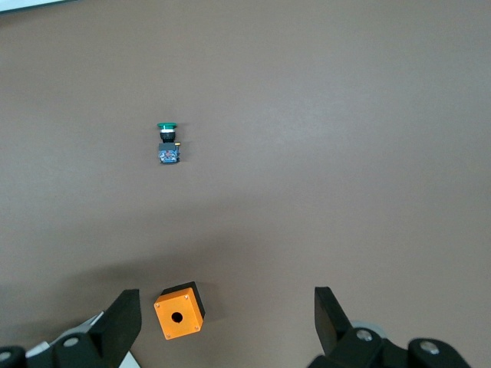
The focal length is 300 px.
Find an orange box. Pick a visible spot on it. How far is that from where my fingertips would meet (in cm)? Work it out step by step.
Where the fingertips would meet: at (227, 293), depth ≈ 16.4 cm
Orange box: at (179, 310), depth ≈ 56.9 cm
Forward = object depth − fingertip depth = 56.9 − 16.4 = 40.5 cm
Right of the fingertips ≈ -11.9 cm
Down from the fingertips ≈ 18.1 cm
Straight-line distance = √(forward² + right² + down²) = √(40.5² + (-11.9)² + 18.1²) = 45.9 cm
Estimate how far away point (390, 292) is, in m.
0.62
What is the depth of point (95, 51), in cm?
58.7
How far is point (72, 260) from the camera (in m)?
0.63
